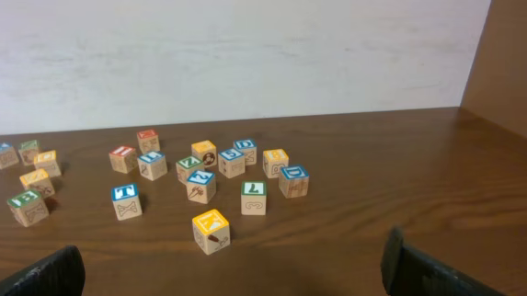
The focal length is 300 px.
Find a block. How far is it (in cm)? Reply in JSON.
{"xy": [211, 228], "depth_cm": 30.5}
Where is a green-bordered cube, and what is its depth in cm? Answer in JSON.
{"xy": [254, 188], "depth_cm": 35.9}
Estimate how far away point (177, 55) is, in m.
0.553
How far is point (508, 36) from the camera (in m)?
0.549
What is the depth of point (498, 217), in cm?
34.8
